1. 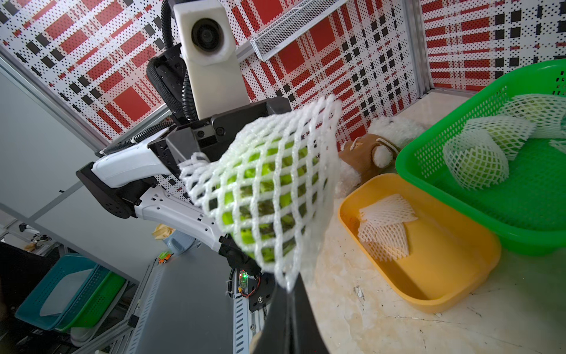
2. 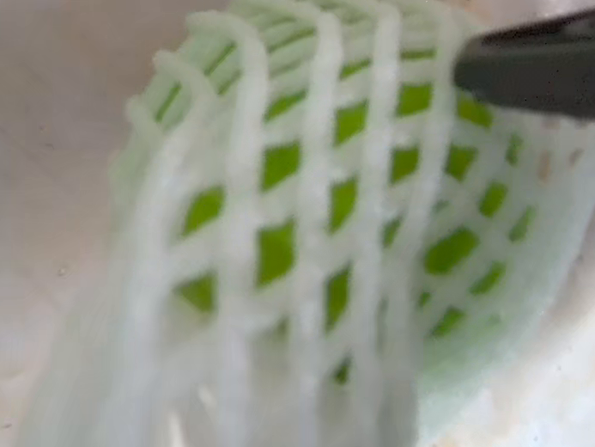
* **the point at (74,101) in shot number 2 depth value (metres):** 0.137
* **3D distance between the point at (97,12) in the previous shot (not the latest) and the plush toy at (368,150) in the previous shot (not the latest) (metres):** 0.745
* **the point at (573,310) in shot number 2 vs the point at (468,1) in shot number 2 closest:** point at (468,1) in shot number 2
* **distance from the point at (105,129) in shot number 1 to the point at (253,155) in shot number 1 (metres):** 0.734
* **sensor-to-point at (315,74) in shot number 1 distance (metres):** 0.664
